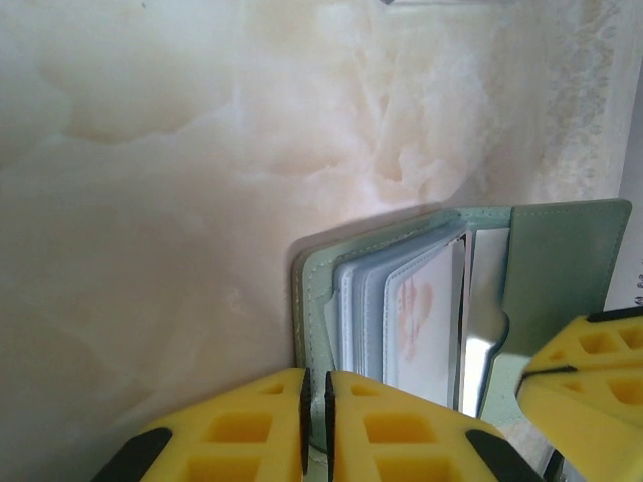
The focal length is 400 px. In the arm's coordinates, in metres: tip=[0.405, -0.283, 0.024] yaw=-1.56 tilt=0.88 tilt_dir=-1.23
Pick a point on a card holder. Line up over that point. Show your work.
Card holder: at (564, 245)
Going straight down, the gripper lands at: (314, 386)
Gap right in the image ≈ 0.104 m
Gap up in the image ≈ 0.023 m
Image right, in the arm's axes = (cos(yaw), sin(yaw)) = (cos(-1.56), sin(-1.56)) = (0.011, -1.000)
Image up, in the arm's axes = (-sin(yaw), cos(yaw)) = (1.000, 0.011)
Move = gap right × image right + gap up × image up = 0.104 × (0.011, -1.000) + 0.023 × (1.000, 0.011) = (0.024, -0.104) m
New position = tip + move = (0.405, -0.283) + (0.024, -0.104) = (0.429, -0.387) m
Length of the move = √(0.024² + (-0.104)²) = 0.107 m
Lined up before the move (within 0.02 m)? 0.107 ≥ 0.02, so no
